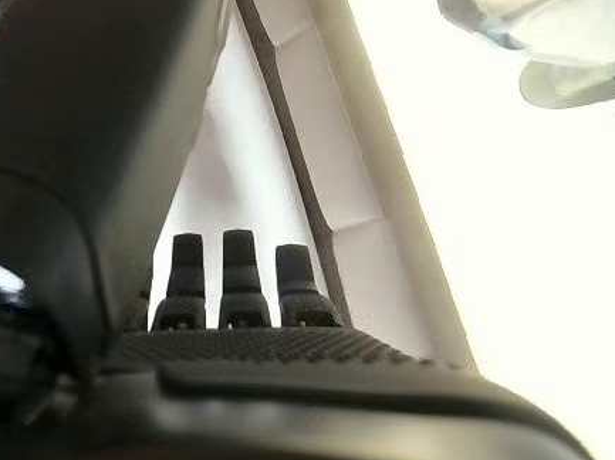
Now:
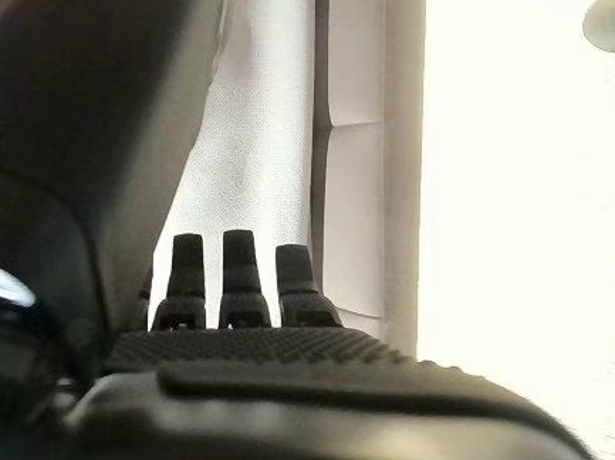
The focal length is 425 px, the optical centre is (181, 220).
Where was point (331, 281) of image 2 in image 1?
hidden
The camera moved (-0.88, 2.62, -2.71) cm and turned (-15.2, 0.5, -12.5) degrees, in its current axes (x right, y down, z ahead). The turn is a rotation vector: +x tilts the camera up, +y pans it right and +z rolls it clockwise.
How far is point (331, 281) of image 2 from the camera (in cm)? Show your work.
Same point in image 1: hidden, so can't triangulate
Estimated depth ≈ 57.5 cm
